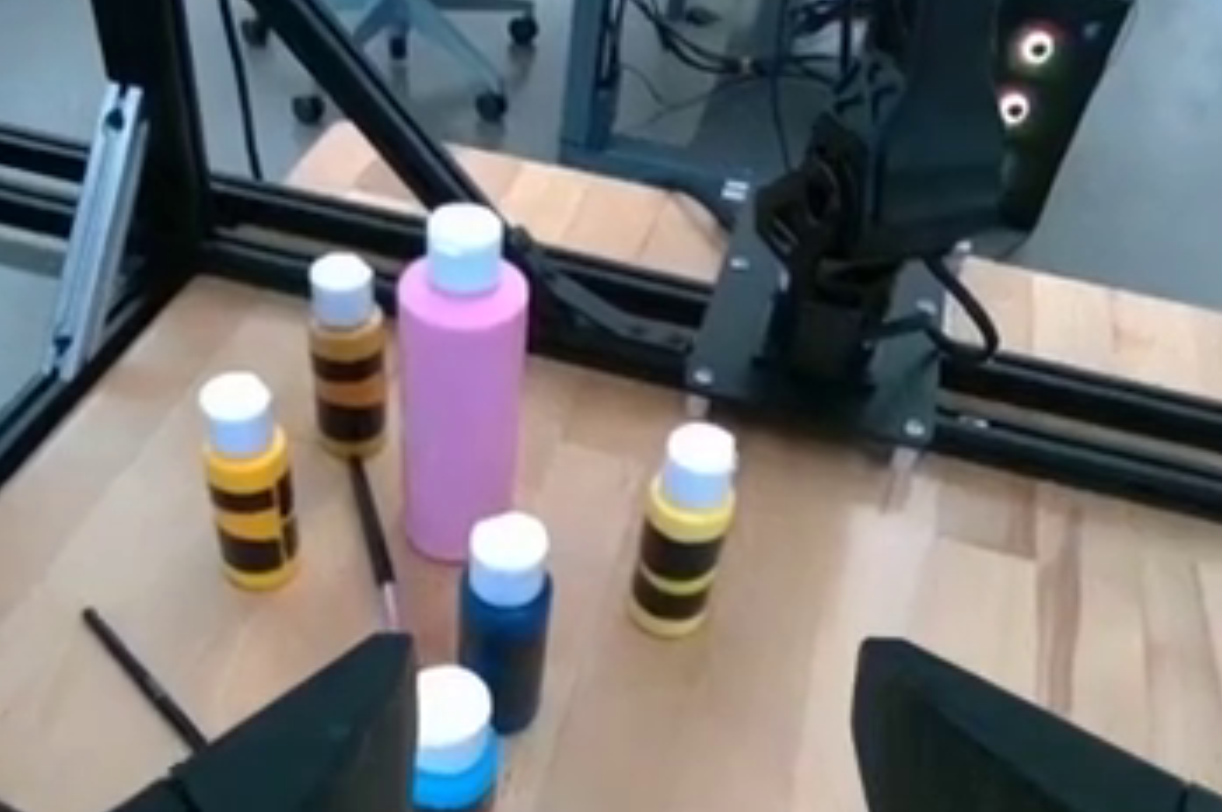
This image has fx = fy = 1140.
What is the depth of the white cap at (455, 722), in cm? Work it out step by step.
Real size ~ 3.2 cm
Endpoints: (455, 666), (455, 771)
Size in the image = 771 - 666 = 105 px
Depth = focal length * real size / size in the image = 1140 * 3.2 / 105 = 34.7 cm
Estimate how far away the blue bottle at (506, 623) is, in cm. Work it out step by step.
Real size ~ 3.1 cm
Endpoints: (460, 623), (547, 623)
Size in the image = 547 - 460 = 87 px
Depth = focal length * real size / size in the image = 1140 * 3.1 / 87 = 40.6 cm
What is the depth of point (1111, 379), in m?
0.601
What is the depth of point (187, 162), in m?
0.604
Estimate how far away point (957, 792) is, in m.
0.085
